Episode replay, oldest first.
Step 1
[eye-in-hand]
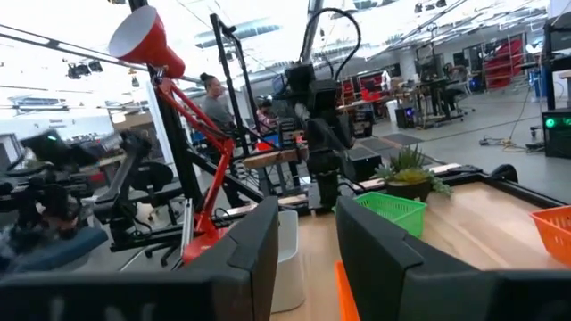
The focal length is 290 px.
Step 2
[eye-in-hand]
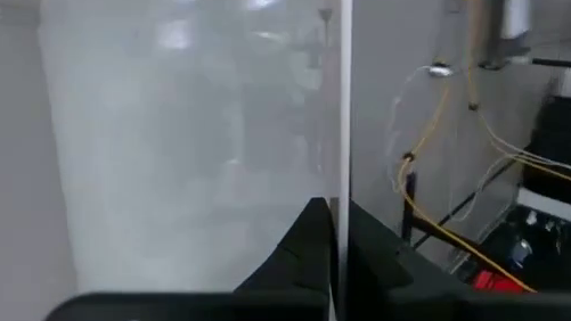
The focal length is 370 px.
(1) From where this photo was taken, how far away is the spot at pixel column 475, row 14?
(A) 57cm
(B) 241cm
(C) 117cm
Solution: (B)
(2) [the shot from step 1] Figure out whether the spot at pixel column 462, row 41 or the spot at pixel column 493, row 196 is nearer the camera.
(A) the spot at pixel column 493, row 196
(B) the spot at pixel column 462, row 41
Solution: (A)
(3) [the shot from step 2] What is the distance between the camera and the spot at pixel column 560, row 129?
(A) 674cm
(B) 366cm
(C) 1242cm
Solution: (B)
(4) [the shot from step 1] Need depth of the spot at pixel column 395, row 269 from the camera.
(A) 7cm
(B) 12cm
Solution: (A)
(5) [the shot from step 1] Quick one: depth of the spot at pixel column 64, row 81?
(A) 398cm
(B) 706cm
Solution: (A)
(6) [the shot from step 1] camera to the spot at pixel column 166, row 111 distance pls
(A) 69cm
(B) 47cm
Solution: (A)
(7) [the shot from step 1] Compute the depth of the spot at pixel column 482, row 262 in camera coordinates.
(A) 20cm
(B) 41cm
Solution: (B)
